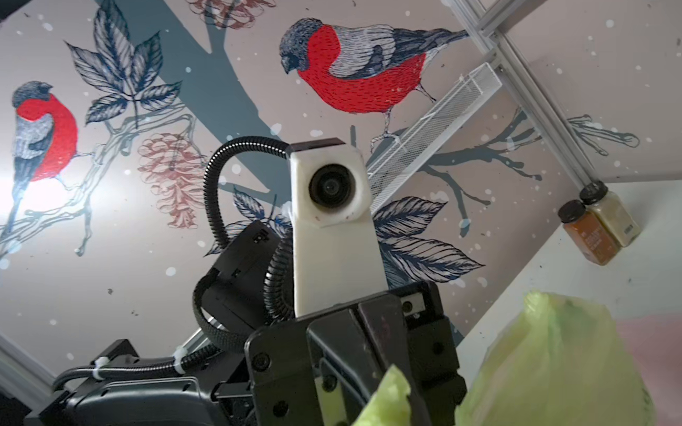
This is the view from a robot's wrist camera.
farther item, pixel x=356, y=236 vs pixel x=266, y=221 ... pixel x=266, y=221
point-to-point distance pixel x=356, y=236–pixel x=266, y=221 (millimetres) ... 570
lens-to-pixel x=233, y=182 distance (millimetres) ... 720
